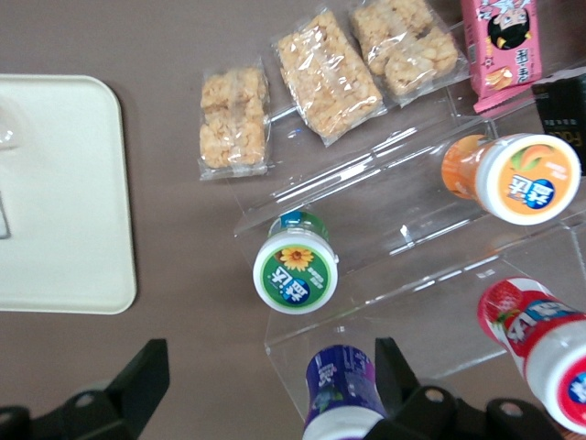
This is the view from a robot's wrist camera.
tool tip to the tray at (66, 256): 363 millimetres
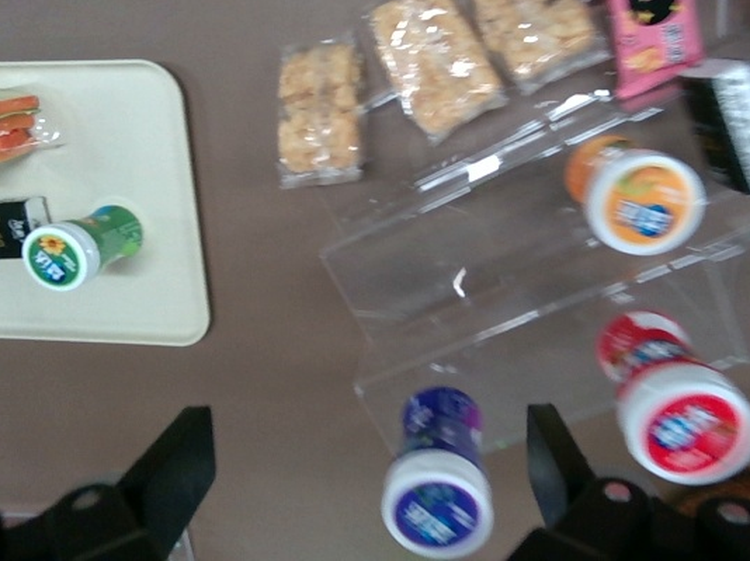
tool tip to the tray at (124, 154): 423 millimetres
